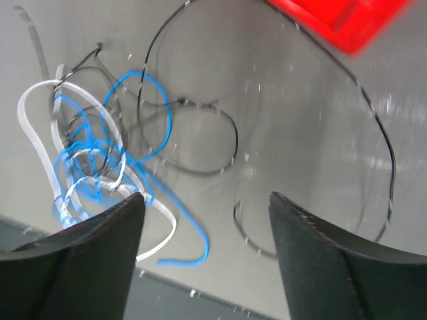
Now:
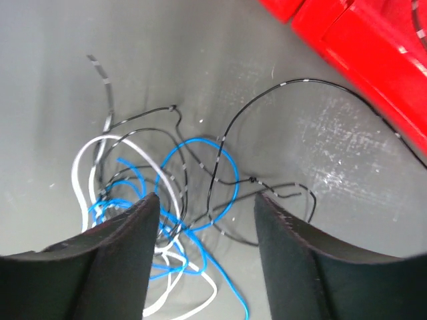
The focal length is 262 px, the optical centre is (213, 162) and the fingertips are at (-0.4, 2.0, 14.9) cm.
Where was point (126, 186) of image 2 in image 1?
[83, 128]
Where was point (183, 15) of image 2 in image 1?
out of view
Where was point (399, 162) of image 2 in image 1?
[309, 53]
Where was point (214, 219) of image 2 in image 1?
[156, 147]
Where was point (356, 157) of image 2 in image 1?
[268, 58]
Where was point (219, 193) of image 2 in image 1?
[153, 118]
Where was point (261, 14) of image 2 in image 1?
out of view
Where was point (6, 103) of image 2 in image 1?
out of view
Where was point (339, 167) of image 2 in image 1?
[255, 71]
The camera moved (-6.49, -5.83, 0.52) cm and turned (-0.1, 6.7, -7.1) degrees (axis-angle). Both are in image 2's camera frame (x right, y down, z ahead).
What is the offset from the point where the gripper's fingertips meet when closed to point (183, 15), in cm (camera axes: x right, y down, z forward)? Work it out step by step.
Match in image 1: out of view, so can't triangulate
Depth: about 16.0 cm
Right of the camera = (x - centre x) * depth / focal length = (183 - 213) * 16.0 / 262 = -1.8 cm
Down from the camera = (y - centre y) * depth / focal length = (15 - 162) * 16.0 / 262 = -9.0 cm
Offset = (right, down, depth) - fingertips = (-1.8, -9.0, 16.0) - (-0.4, 2.0, 14.9) = (-1.4, -11.0, 1.1) cm
Between the fingers? no
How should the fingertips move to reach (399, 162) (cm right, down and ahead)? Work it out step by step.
Match in image 1: (309, 53)
Lens distortion: small
Corrected for the turn = (309, 53) rotated by (0.1, -6.7, 7.1) degrees = (288, 67)
Parallax in x = 288 - 399 = -111 px
Pixels from centre = 288 - 213 = 75 px
Depth = (focal length * move right - pixels from centre * move ahead) / parallax = (262 * (-6.49) - 75 * 0.52) / (-111) = (-1700.38 - 39) / (-111) = -1739.38 / (-111) = 15.7 cm
Right of the camera: about 11.3 cm
Down from the camera: about 0.0 cm
Offset = (right, down, depth) - fingertips = (11.3, 0.0, 15.7) - (-0.4, 2.0, 14.9) = (11.7, -2.0, 0.8) cm
Between the fingers? no
